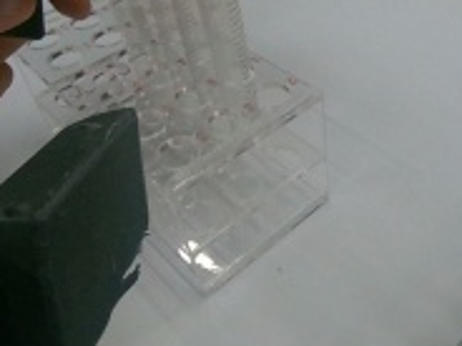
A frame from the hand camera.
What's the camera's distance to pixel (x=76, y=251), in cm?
About 7.8 cm
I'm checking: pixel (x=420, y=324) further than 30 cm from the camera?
No
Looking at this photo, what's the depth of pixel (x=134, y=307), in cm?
About 25.4 cm
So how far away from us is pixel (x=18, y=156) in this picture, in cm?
About 33.5 cm
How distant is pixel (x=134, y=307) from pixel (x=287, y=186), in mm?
About 93 mm
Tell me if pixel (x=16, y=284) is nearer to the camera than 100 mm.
Yes
